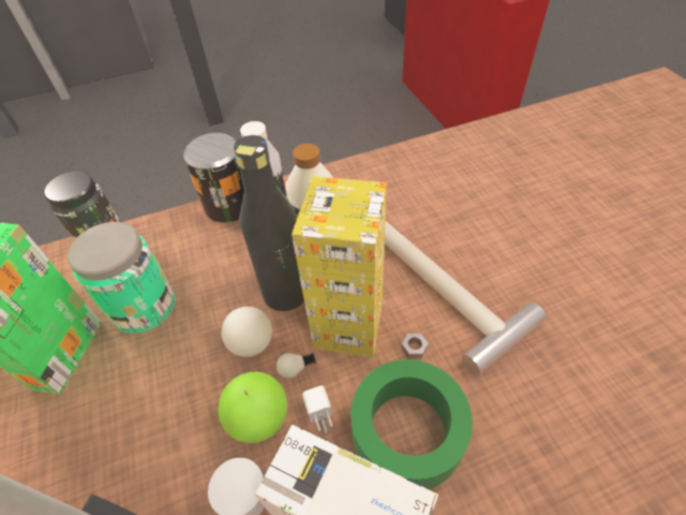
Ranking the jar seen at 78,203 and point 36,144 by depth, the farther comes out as point 36,144.
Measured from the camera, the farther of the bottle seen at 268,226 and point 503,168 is point 503,168.
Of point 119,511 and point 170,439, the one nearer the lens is point 119,511.
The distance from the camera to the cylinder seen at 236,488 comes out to 42.5 cm.
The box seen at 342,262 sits 40.8 cm from the camera.
